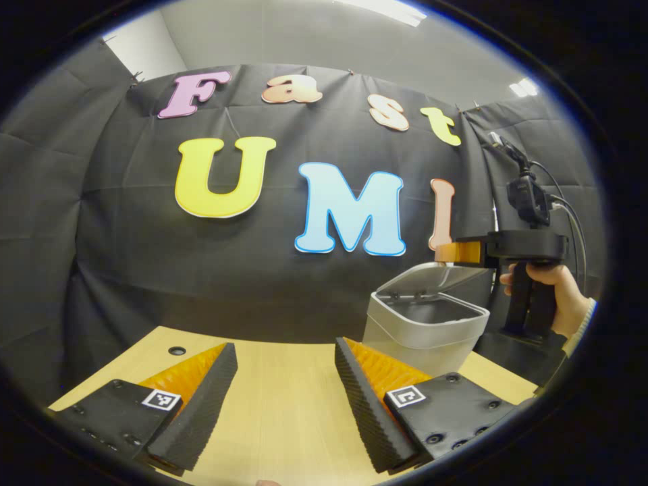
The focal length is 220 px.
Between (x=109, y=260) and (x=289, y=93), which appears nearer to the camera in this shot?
(x=109, y=260)

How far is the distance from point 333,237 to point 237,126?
1.843ft

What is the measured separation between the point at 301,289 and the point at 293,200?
1.094 feet

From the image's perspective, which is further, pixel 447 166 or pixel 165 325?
pixel 447 166

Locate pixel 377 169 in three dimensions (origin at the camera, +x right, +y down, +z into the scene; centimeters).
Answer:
(21.3, -31.1, 76.1)

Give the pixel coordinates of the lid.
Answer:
[424, 275]

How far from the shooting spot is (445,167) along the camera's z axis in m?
0.859

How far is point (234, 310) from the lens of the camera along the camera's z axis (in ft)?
2.100

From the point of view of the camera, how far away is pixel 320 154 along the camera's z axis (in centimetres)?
70.0

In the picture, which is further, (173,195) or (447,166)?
(447,166)

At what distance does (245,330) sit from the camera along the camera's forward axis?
65.7 centimetres

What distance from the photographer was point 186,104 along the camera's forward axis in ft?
1.875

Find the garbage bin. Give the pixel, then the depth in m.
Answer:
(423, 330), 0.290 m

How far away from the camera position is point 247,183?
2.055 feet

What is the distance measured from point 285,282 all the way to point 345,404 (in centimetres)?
46.1

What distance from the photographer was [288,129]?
2.192 feet

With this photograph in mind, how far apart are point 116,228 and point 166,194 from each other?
0.829ft

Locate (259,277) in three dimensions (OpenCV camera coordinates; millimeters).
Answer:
(-202, 126, 652)

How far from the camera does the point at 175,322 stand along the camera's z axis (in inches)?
22.99

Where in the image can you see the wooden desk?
(284, 405)
